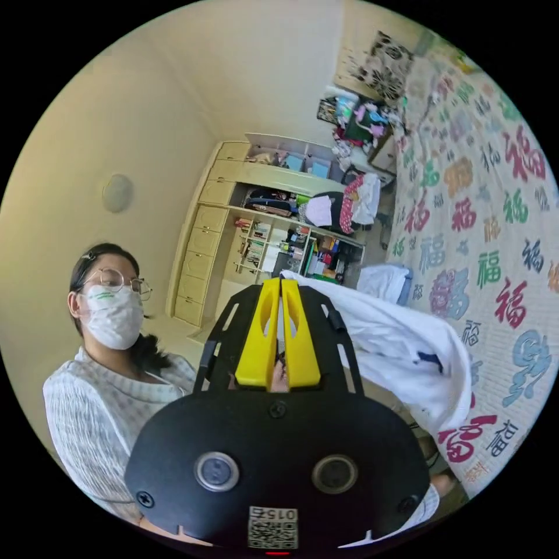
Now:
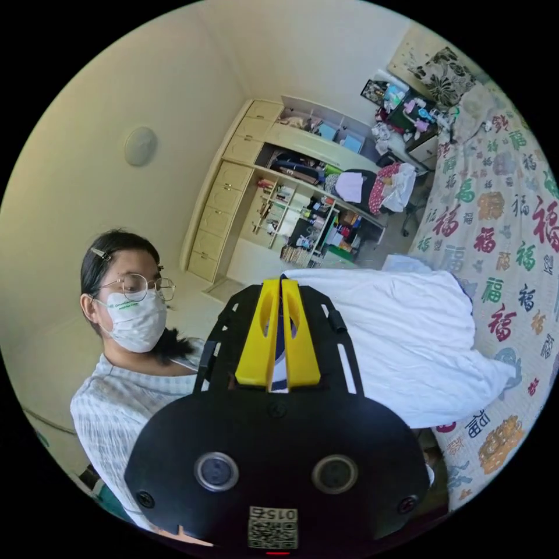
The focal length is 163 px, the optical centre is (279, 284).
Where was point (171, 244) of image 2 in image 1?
[155, 289]
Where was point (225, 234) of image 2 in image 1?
[207, 277]
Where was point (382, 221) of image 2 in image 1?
[361, 240]
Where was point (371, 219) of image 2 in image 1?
[349, 240]
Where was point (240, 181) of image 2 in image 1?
[217, 223]
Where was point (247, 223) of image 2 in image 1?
[229, 263]
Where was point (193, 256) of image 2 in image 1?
[178, 301]
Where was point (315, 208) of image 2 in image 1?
[293, 239]
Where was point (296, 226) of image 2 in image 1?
[276, 260]
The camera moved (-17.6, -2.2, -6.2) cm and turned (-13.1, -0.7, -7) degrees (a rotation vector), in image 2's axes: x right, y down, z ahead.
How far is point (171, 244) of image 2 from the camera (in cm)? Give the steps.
In image 1: (155, 289)
Lens distortion: too large to triangulate
Estimated depth ≈ 185.1 cm
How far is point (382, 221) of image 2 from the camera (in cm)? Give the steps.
In image 1: (361, 240)
Lens distortion: too large to triangulate
Estimated depth ≈ 170.8 cm
